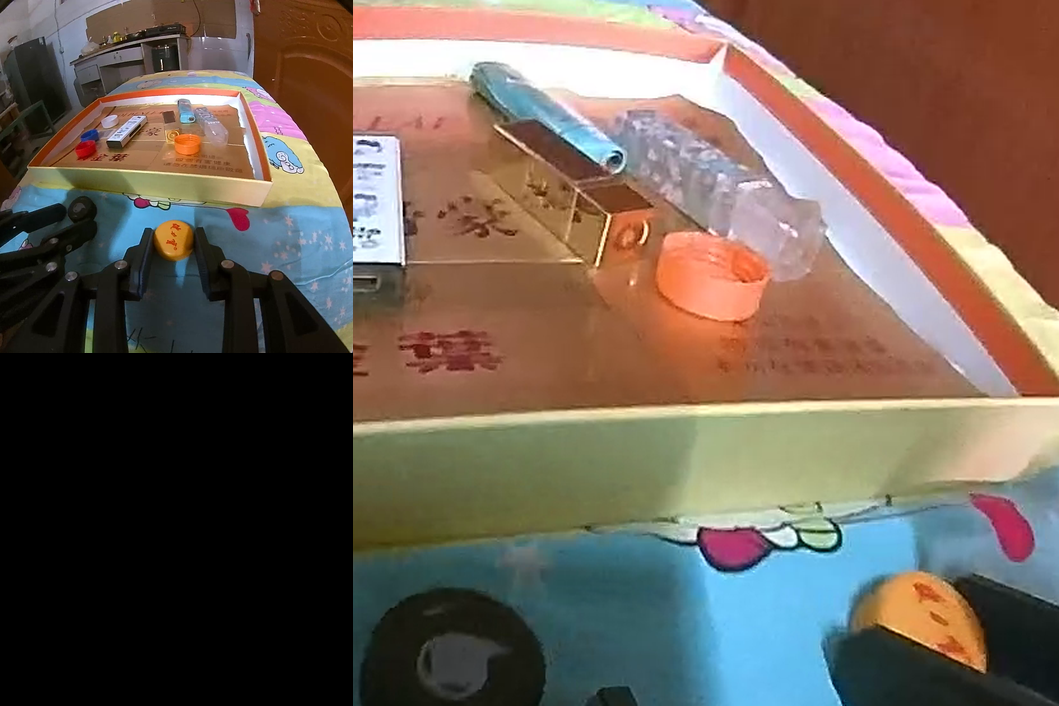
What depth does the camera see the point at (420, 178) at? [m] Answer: about 0.233 m
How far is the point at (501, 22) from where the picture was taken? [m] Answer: about 0.299 m
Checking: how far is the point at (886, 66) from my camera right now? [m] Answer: about 0.627 m
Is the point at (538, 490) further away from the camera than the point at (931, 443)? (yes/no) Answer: no
